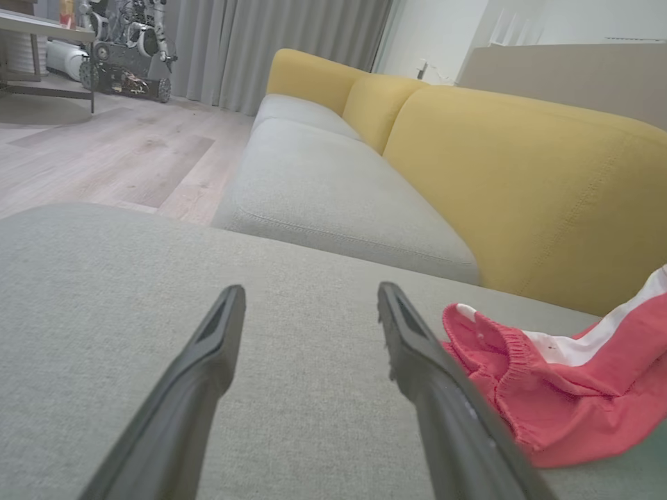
### In three-dimensional space, how far apart are the yellow sofa backrest at column 531, row 181 and the shorts at column 566, row 389? No need to be exact.
0.55 metres.

### What depth would a depth sensor at the camera report for the shorts at column 566, row 389? No need to be exact.
0.29 metres.

### As seen in the photo, which lies farther from the camera: pixel column 4, row 132 or the yellow sofa backrest at column 531, row 181?
Pixel column 4, row 132.

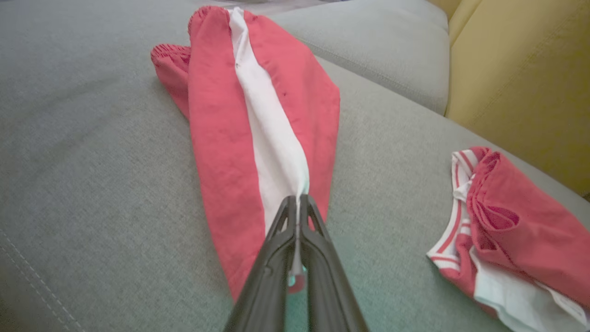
### In three-dimensional space, how far apart are pixel column 389, row 188 and pixel column 398, row 53? No need to be exact.
0.61 metres.

### What depth would a depth sensor at the camera report for pixel column 138, row 294? No need to be exact.
0.14 metres.

### As seen in the photo, which lies farther from the camera: pixel column 389, row 188 or pixel column 414, row 51?
Pixel column 414, row 51.

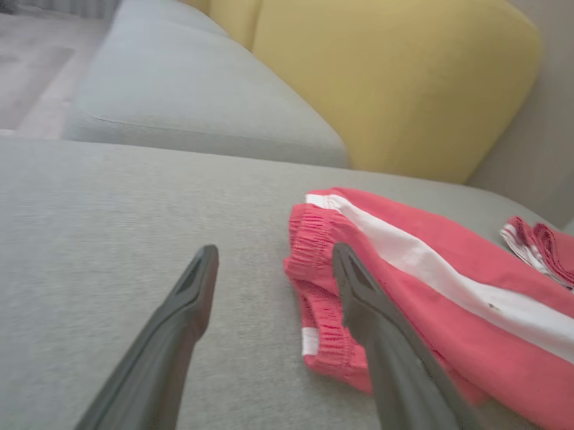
### In three-dimensional space, how far apart are pixel column 466, row 289 and the elastic waistband at column 314, row 287? No need to be exact.
0.10 metres.

### What depth would a depth sensor at the camera report for pixel column 377, row 323? No need to be exact.
0.07 metres.

### As seen in the photo, which lies farther from the camera: the elastic waistband at column 314, row 287 or the yellow back cushion at column 392, row 77?
The yellow back cushion.

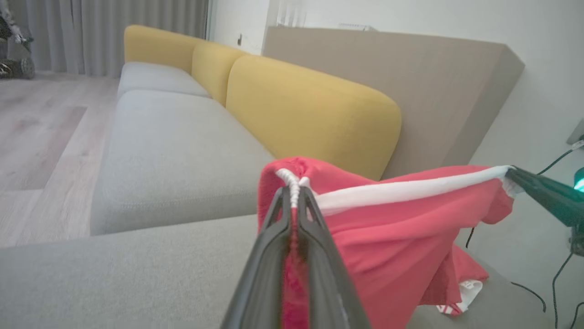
### In three-dimensional space, how far apart are the garment at column 388, row 237 and the yellow back cushion at column 310, row 109? No need to be exact.
0.71 metres.

### What depth would a depth sensor at the camera report for the garment at column 388, row 237? No need to be exact.
0.12 metres.

### As seen in the photo, which lies farther from the camera: pixel column 444, row 220 or pixel column 453, row 137?
Pixel column 453, row 137.

